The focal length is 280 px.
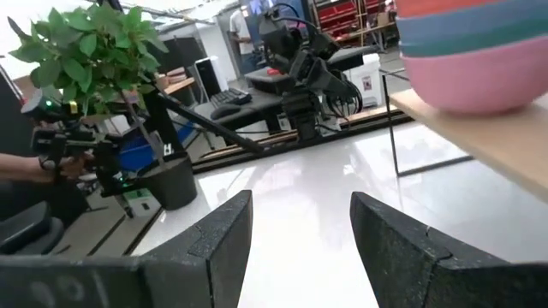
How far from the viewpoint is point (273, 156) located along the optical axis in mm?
837

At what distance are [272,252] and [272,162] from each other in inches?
14.94

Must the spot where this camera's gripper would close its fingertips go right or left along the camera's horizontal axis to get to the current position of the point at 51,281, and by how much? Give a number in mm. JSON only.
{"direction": "left", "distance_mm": 39}

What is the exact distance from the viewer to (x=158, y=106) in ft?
2.35

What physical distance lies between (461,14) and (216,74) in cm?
196.2

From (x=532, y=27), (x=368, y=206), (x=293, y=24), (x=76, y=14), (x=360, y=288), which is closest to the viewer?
(x=368, y=206)

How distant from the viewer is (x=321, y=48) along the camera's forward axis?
62.3 centimetres

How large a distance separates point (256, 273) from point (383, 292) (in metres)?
0.36

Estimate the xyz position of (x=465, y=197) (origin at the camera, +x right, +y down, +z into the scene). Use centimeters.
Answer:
(30.1, 6.7, 43.6)

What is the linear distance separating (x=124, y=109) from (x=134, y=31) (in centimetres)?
15.4

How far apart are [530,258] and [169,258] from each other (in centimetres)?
41.0

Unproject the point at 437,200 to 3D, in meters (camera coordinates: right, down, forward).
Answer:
(0.262, 0.073, 0.446)

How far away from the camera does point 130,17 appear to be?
0.50 metres

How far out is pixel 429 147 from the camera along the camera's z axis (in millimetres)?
618

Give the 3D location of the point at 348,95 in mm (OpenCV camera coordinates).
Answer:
(169, -140, 645)

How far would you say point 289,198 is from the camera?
584mm

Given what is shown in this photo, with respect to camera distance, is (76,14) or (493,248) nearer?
(493,248)

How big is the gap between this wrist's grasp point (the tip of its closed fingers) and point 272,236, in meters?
0.39

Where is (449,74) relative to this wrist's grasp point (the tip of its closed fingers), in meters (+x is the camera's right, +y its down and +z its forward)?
(0.164, -0.100, 0.166)

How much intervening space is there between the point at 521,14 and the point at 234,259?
0.983 ft

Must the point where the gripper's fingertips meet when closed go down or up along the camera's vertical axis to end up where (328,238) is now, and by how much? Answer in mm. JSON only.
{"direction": "down", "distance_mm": 112}

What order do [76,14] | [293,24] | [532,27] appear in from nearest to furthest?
[532,27] → [76,14] → [293,24]

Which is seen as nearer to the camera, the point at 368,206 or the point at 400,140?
the point at 368,206

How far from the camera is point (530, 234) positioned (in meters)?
0.34

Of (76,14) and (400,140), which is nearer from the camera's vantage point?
(76,14)

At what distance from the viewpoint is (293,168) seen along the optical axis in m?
0.72

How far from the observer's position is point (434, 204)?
44.1cm
